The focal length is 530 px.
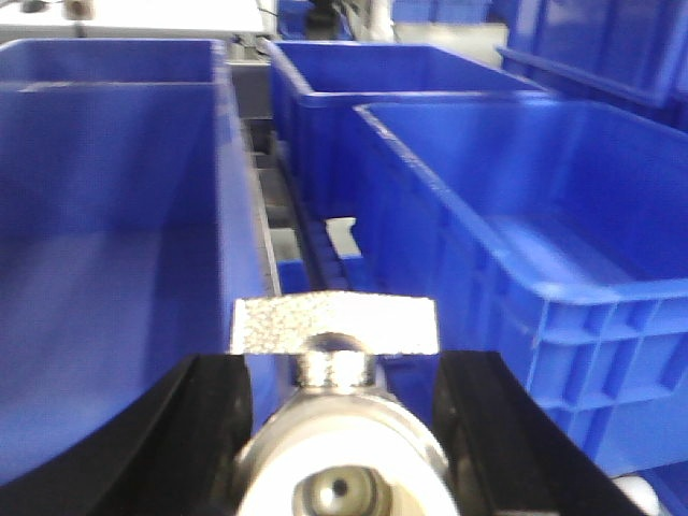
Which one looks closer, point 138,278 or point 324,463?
point 324,463

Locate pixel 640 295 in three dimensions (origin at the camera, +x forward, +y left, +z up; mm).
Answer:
(264, -152, -30)

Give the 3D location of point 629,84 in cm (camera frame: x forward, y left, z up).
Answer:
(72.8, -40.3, 20.4)

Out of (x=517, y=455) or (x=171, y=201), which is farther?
(x=171, y=201)

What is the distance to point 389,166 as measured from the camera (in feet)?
1.64

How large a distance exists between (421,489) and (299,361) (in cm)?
3.1

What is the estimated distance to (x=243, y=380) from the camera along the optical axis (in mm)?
105

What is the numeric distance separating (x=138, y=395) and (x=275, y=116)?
584mm

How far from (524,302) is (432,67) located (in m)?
0.73

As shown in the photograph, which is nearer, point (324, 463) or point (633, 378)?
point (324, 463)

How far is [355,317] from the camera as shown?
105mm

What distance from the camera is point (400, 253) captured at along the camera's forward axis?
490 millimetres

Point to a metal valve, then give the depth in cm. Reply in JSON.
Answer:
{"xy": [335, 325], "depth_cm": 10.8}

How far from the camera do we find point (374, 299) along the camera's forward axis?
0.10 m

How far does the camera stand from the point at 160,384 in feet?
0.32

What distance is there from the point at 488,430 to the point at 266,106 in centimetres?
97.8

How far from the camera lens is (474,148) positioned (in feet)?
2.12

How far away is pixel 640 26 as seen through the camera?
2.289 ft
